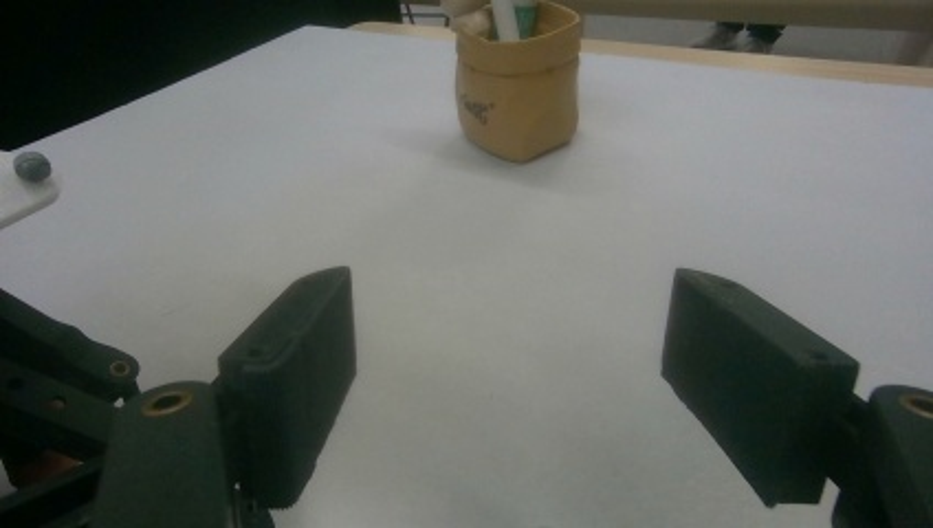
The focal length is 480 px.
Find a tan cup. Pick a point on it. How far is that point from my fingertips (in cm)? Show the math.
Where the fingertips would meet: at (503, 301), depth ≈ 11.2 cm
Tan cup: at (516, 75), depth ≈ 27.2 cm
Forward = object depth - fingertip depth = 27.2 - 11.2 = 16.0 cm
Right of the fingertips ≈ 2.0 cm
Down from the fingertips ≈ -11.7 cm
Straight-line distance = √(forward² + right² + down²) = √(16.0² + 2.0² + (-11.7)²) = 19.9 cm
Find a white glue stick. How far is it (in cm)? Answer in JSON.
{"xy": [507, 27], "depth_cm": 28.4}
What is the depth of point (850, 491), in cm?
6.3
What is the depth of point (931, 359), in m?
0.18
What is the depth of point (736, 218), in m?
0.25
